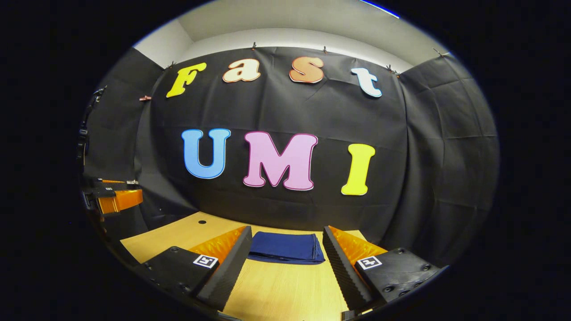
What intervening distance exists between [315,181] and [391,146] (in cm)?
50.3

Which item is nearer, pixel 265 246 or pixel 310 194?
pixel 265 246

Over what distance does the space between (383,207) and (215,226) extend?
39.24 inches

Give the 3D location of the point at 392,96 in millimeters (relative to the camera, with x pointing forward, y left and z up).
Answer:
(641, -695, 505)

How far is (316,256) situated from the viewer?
1.591 ft

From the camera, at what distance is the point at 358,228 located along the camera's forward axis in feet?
2.304

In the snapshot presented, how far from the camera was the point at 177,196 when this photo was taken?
2.464 ft

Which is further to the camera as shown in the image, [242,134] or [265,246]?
[242,134]

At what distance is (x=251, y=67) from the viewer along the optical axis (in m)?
0.668

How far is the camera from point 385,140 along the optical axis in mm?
652

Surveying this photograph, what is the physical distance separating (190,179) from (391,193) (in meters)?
1.189

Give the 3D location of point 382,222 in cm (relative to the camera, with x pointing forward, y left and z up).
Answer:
(68.0, -59.7, -41.7)

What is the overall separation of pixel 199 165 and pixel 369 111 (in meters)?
1.002

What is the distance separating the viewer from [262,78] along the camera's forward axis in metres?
0.658

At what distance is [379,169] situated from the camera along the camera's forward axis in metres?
0.659

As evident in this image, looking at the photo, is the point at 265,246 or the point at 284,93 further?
the point at 284,93

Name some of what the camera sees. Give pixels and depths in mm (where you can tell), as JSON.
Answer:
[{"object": "wooden table", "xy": [276, 290]}, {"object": "black cloth wall", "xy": [276, 107], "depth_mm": 668}, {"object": "jeans", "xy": [286, 247], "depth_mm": 546}]

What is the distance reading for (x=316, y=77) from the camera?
2.196 feet
